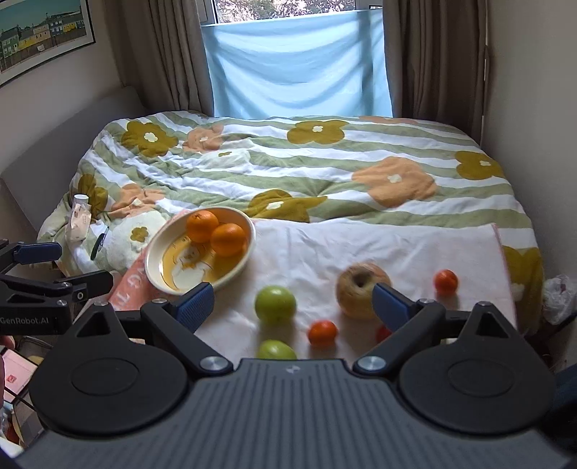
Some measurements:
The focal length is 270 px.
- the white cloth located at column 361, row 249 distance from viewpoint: 42 cm
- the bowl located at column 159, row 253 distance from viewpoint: 45 cm
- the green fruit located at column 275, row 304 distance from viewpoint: 32 cm
